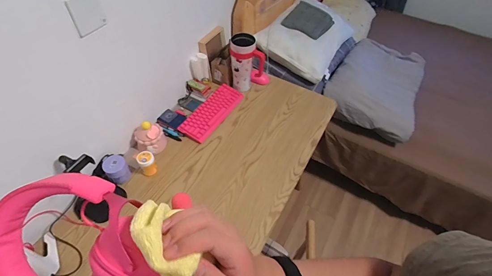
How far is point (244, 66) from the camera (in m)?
1.117
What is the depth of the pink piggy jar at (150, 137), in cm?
99.3
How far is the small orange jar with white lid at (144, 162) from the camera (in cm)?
94.6
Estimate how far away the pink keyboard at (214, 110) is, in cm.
113.4
